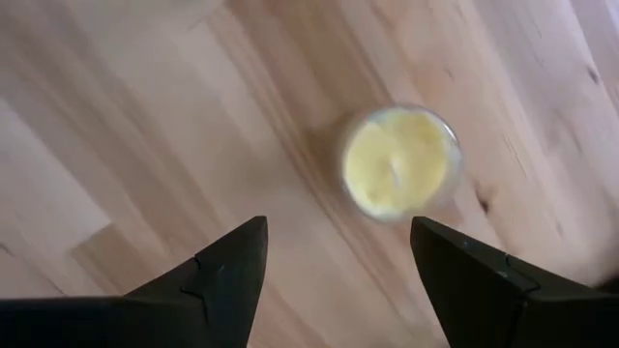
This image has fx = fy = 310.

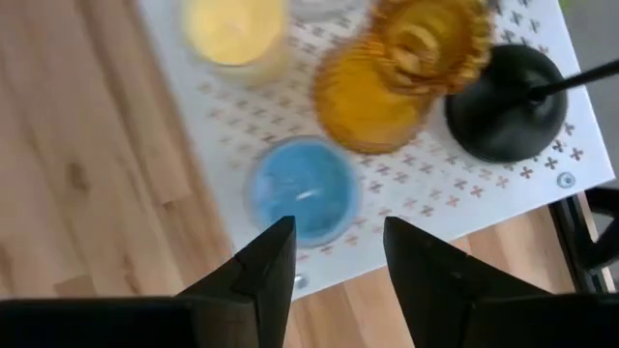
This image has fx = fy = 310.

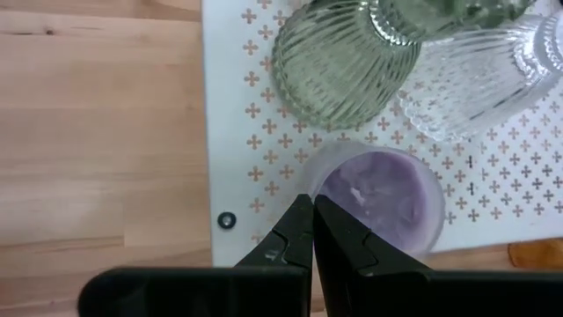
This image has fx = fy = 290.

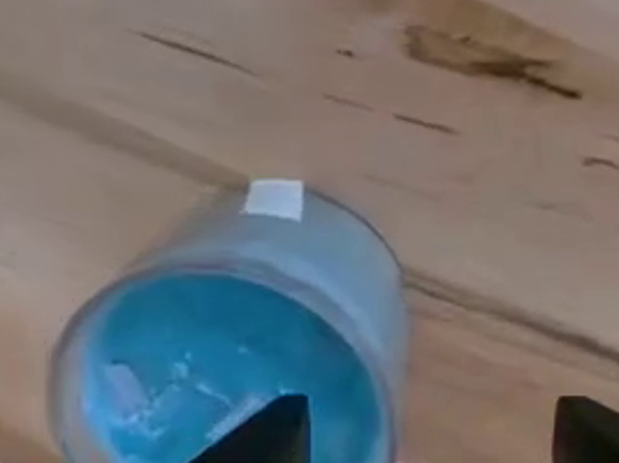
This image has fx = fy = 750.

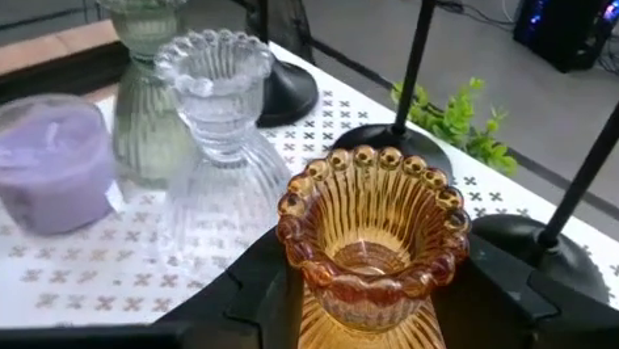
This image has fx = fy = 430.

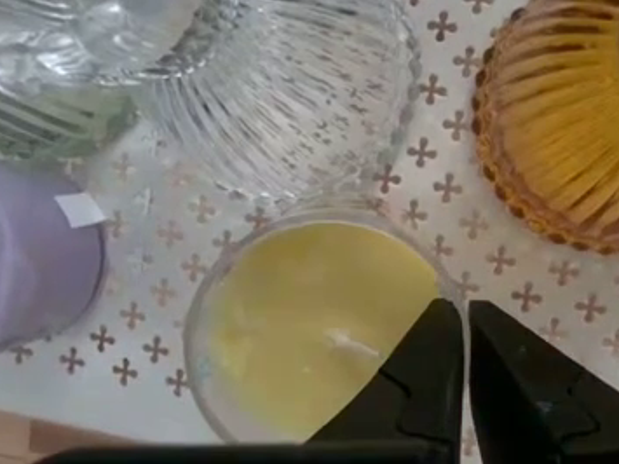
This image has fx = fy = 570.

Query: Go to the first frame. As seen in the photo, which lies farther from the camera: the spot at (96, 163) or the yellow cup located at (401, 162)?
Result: The spot at (96, 163).
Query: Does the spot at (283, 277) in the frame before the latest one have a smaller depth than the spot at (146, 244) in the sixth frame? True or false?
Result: True.
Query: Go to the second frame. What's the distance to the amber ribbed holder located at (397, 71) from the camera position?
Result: About 0.103 metres.
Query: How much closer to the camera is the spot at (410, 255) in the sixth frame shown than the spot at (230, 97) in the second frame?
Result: 0.070 metres.
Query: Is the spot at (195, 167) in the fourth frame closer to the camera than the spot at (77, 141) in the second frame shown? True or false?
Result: True.
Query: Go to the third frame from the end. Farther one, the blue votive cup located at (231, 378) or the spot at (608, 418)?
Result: The blue votive cup located at (231, 378).
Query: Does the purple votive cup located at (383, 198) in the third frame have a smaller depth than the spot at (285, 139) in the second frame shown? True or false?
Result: True.
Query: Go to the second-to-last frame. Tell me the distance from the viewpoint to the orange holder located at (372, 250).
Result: About 0.104 metres.
